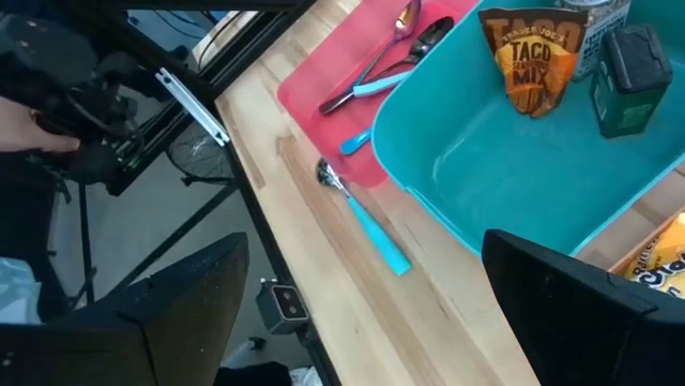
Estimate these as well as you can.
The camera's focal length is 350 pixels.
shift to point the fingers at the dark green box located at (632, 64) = right by 205 mm, up by 53 mm
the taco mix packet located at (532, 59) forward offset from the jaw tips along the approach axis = 233 mm
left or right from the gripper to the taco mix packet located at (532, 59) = right
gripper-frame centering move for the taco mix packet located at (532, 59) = right by 159 mm, up by 57 mm
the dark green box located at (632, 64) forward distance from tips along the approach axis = 176 mm
